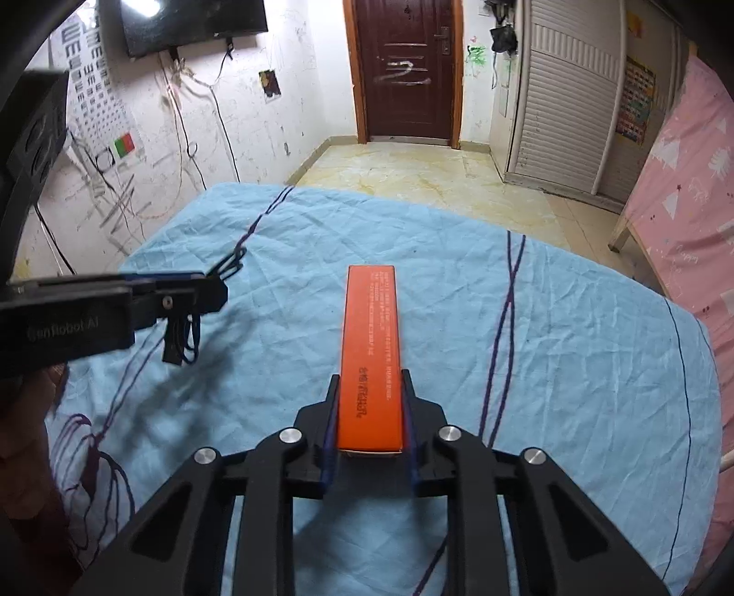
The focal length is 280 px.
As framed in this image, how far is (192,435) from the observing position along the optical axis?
4.62 inches

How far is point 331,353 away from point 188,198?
3.820 feet

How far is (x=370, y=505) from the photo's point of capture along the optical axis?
98 millimetres

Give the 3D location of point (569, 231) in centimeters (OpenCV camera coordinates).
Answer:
(123.1, -49.9, 135.6)

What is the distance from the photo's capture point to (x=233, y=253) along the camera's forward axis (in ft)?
0.618

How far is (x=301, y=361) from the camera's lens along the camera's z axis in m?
0.143

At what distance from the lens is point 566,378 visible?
0.403 feet

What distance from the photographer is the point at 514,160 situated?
5.041ft

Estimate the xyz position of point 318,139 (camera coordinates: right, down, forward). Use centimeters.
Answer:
(-42.9, -149.3, 206.3)

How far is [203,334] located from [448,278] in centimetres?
15.8

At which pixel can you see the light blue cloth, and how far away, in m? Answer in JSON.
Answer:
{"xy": [574, 349], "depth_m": 0.132}

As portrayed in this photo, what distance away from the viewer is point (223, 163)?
1067 mm

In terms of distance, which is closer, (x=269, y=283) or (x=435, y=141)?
(x=269, y=283)

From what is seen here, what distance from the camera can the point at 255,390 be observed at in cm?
13.4

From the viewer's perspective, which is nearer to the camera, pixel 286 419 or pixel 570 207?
pixel 286 419

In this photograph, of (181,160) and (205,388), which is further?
(181,160)

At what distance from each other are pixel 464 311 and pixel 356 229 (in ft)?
0.330

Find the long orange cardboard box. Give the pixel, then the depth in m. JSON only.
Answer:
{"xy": [370, 339], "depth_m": 0.118}

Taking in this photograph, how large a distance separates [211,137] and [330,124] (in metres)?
1.545
